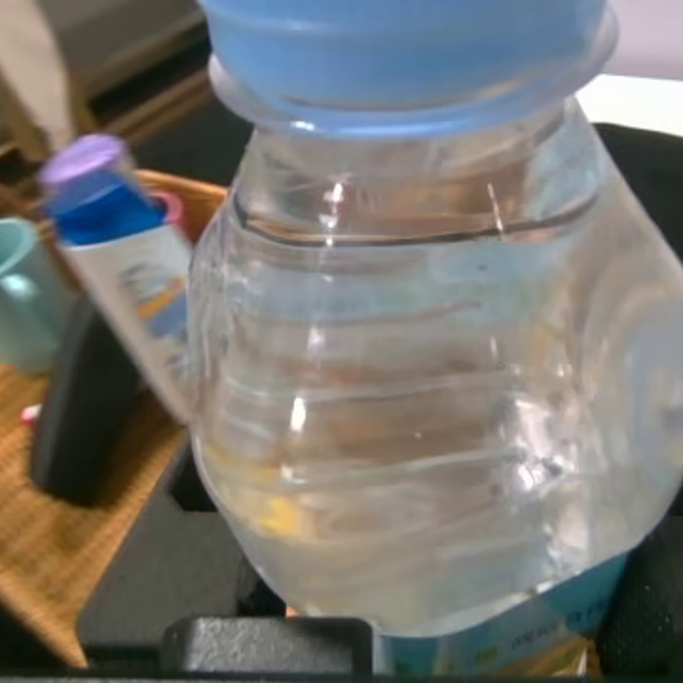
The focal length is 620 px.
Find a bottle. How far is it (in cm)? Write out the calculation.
Position in the image: (126, 249)
Edges: (95, 300), (186, 241)
Span in the image = √((186 − 95)² + (300 − 241)²) = 108 px
Physical span ≈ 5.8 cm
Distance from the camera = focal length × physical span / span in the image = 620 × 5.8 / 108 = 33.3 cm
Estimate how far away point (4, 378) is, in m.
0.463
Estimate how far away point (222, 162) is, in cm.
68.0
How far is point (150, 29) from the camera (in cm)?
245.0
